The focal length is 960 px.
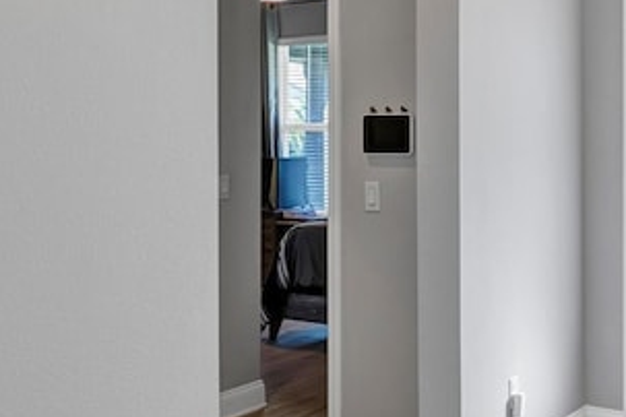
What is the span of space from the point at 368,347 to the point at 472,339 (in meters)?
0.53

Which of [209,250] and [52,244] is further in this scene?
[209,250]

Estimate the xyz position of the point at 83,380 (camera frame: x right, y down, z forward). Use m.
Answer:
(-0.44, 0.34, 1.98)

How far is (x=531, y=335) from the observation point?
3.71 m

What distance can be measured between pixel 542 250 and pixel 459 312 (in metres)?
0.70

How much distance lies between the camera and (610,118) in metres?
4.00

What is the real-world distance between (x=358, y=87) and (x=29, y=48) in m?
1.95

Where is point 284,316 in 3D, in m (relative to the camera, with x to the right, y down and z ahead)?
(-0.19, 0.75, 6.80)

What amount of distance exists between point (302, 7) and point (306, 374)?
4.75 m

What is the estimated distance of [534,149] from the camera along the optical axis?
3.68 m

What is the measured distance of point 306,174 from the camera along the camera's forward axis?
31.0 ft

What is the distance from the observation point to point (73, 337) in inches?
76.9

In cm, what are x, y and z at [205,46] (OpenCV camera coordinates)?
(-24, -37, 221)

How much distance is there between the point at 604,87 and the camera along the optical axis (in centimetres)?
401

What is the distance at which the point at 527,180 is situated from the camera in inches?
144

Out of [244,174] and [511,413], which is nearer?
[511,413]

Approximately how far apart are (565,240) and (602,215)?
25 centimetres

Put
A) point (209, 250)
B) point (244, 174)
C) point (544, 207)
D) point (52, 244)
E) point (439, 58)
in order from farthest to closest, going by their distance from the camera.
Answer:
1. point (244, 174)
2. point (544, 207)
3. point (439, 58)
4. point (209, 250)
5. point (52, 244)

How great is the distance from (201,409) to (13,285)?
60 centimetres

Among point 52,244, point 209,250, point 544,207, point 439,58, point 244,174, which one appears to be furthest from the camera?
point 244,174

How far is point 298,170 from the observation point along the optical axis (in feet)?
30.8

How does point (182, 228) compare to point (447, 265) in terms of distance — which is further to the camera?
point (447, 265)

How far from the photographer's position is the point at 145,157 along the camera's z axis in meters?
2.09
